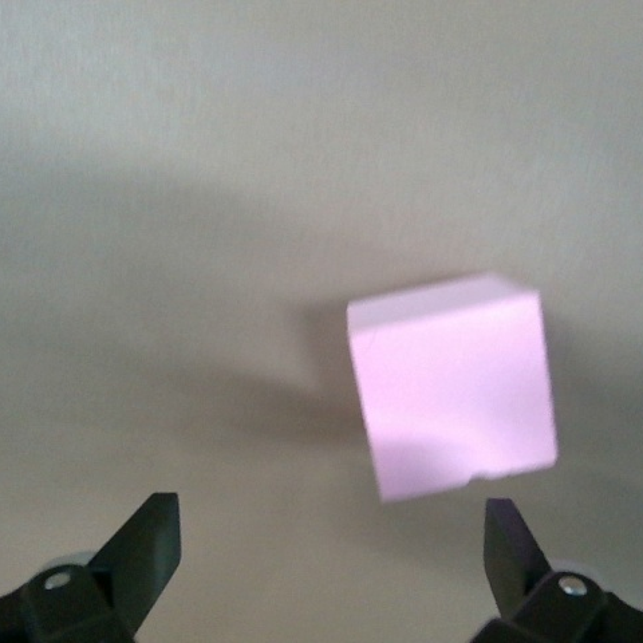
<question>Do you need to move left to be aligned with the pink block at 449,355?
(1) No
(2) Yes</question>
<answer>(1)</answer>
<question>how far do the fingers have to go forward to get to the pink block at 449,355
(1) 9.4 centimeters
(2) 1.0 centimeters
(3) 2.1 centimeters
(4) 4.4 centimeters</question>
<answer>(2)</answer>
